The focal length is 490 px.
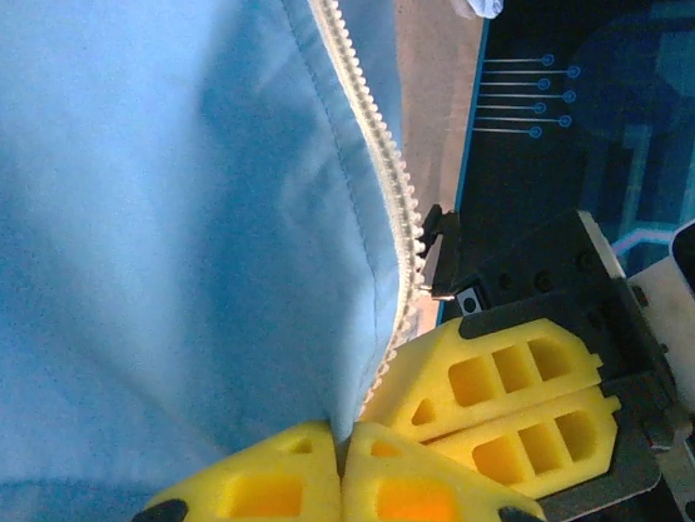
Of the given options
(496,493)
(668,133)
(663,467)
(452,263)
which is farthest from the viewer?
(668,133)

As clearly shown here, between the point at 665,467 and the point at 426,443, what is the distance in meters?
0.079

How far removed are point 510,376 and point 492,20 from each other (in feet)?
2.785

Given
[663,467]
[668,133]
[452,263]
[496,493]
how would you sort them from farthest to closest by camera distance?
[668,133]
[452,263]
[663,467]
[496,493]

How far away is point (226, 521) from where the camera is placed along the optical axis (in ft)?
0.193

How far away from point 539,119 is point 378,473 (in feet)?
2.670

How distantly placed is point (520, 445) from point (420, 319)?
56.0cm

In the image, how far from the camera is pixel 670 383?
5.35 inches

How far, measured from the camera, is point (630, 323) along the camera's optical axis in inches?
5.35

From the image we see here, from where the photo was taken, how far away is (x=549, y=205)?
770mm

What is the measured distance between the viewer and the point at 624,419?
0.399 feet

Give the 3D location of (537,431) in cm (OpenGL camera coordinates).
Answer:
(4.5, -4.0, -11.5)

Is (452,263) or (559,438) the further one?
(452,263)

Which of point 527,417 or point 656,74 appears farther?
point 656,74

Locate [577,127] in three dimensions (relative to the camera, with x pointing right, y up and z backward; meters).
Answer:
(0.354, 0.206, -0.759)

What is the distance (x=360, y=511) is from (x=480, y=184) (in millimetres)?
802

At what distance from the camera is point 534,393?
0.117 m

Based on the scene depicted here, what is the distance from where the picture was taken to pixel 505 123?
80.6 centimetres

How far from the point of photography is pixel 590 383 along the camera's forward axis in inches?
4.82

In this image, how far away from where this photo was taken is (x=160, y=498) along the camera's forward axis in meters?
0.064

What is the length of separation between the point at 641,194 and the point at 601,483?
72.4 cm

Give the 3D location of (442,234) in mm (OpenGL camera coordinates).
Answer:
(118, 32, -610)

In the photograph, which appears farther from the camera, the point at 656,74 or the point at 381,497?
the point at 656,74
